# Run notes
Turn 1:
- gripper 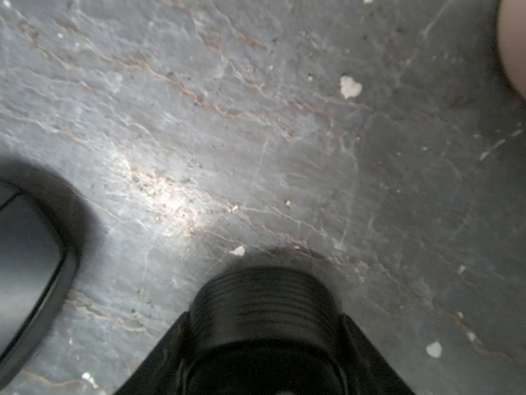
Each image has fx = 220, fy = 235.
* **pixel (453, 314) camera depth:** 9.4 cm
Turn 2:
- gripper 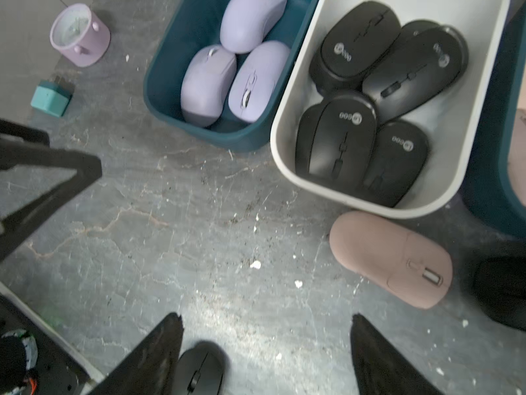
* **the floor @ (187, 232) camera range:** 28.6 cm
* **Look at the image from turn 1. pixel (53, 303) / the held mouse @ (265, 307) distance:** 7.9 cm
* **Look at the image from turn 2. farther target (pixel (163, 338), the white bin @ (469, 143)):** the white bin @ (469, 143)
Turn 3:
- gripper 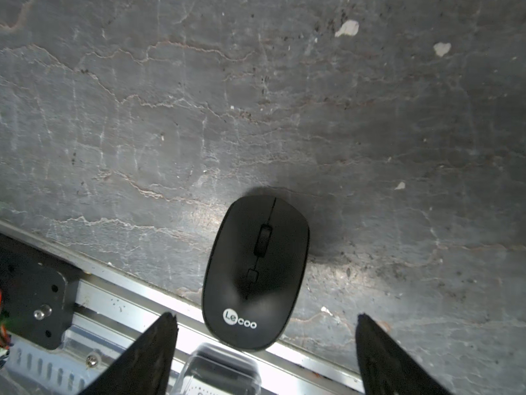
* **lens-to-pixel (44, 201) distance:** 17.7 cm
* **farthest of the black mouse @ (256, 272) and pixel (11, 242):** pixel (11, 242)
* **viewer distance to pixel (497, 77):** 11.6 cm
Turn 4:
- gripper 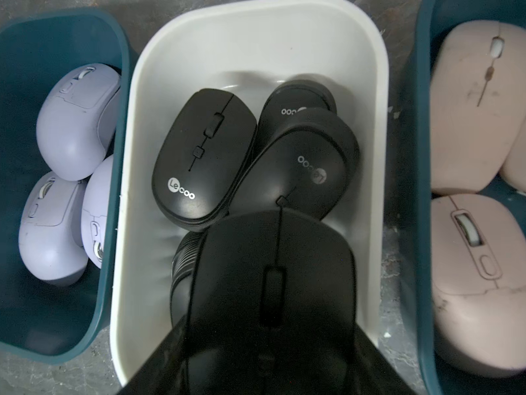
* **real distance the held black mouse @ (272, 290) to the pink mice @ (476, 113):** 16.1 cm
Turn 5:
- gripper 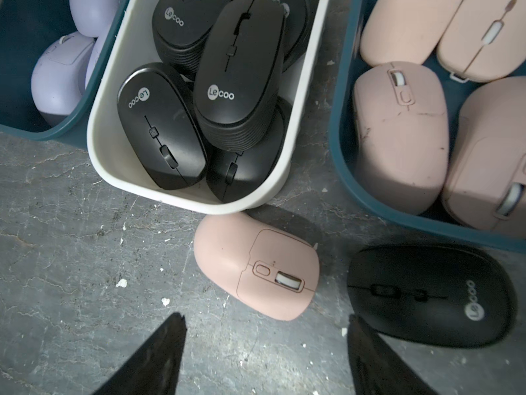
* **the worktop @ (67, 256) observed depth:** 24.3 cm
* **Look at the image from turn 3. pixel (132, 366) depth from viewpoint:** 6.6 cm
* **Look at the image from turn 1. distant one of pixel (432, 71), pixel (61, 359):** pixel (61, 359)
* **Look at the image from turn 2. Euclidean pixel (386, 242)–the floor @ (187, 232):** 22.8 cm
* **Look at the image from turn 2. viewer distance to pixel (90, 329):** 29.2 cm
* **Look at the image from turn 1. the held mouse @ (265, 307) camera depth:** 7.1 cm
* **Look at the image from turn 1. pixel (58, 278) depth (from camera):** 7.9 cm
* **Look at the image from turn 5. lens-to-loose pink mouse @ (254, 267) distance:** 15.7 cm
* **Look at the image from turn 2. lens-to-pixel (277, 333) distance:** 23.9 cm
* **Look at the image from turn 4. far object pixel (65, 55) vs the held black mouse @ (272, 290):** pixel (65, 55)
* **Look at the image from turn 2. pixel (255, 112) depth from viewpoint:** 26.6 cm
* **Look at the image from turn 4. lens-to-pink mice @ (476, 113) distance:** 13.2 cm
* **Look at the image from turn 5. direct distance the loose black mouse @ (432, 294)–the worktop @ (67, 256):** 33.4 cm
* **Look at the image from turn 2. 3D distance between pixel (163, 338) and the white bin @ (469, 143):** 23.4 cm
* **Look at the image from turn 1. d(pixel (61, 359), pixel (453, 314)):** 17.5 cm
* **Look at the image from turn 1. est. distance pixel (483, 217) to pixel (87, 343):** 17.4 cm
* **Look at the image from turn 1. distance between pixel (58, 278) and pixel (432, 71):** 14.8 cm
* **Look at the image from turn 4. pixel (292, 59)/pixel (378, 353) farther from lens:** pixel (292, 59)
